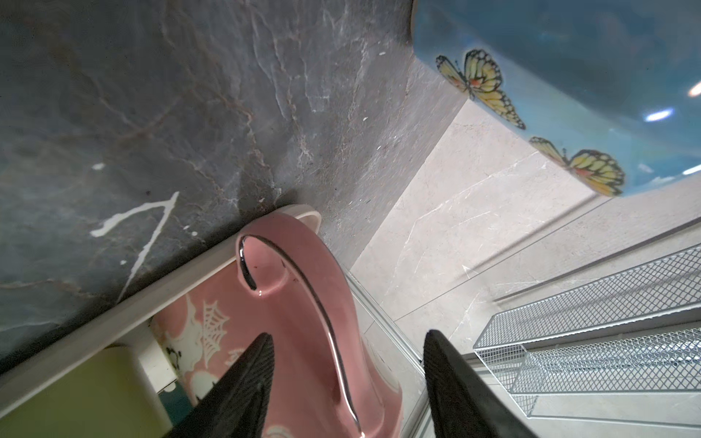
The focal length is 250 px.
- Before grasping the handle at pixel x=295, y=272, what lateral and vertical alignment move is needed? Use a full sentence.
- The lateral and vertical move bringing the gripper in line with the handle at pixel x=295, y=272 is 19 millimeters to the left and 27 millimeters up.
- How far does the TCP still need to travel forward to reach the level of the handle at pixel x=295, y=272? Use a full sentence.
- Only counting the approach direction, the handle at pixel x=295, y=272 is forward of the fingertip plane by 10 millimeters.
